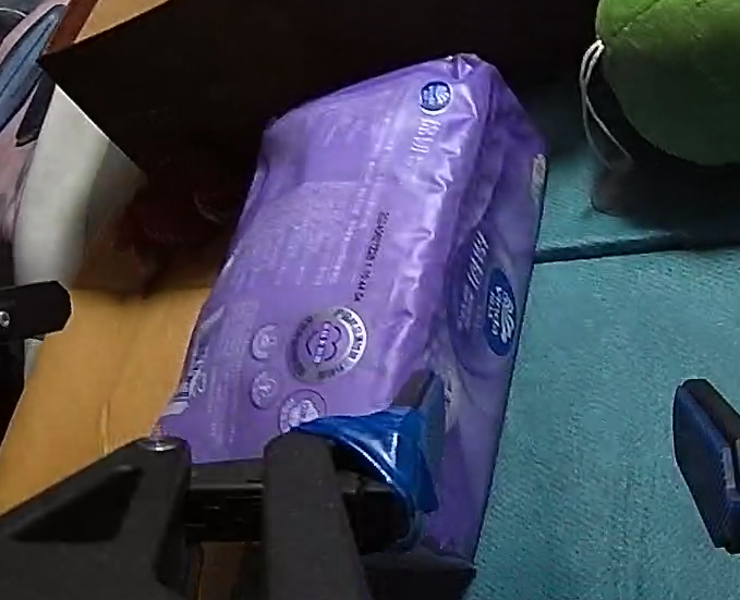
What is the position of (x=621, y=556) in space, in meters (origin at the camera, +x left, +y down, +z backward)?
(-0.065, 0.072, -0.207)

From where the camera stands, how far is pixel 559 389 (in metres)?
0.246

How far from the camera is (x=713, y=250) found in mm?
239

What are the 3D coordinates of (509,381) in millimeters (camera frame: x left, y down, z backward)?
(-44, 26, -256)

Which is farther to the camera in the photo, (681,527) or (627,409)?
(627,409)

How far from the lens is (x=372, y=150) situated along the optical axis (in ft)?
0.817

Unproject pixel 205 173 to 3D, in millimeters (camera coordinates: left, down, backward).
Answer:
(79, -57, -379)

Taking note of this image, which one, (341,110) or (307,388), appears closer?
(307,388)

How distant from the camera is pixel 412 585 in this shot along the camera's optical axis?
235mm

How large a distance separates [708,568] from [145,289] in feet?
0.979

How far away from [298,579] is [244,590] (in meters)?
0.203

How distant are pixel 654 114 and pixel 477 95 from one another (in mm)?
57

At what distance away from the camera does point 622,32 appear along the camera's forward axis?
0.231 meters

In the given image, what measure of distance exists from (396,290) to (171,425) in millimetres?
82

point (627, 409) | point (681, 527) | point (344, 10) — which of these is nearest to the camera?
point (681, 527)

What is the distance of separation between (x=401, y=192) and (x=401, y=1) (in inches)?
3.67

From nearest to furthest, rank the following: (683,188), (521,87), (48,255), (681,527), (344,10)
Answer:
(681,527) < (683,188) < (344,10) < (521,87) < (48,255)

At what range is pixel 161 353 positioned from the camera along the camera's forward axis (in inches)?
14.43

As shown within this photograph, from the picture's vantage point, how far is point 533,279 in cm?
27.3

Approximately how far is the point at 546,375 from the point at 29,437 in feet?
0.898

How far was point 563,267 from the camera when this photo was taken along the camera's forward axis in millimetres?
268

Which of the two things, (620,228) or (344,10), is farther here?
(344,10)

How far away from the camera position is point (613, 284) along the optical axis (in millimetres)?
254
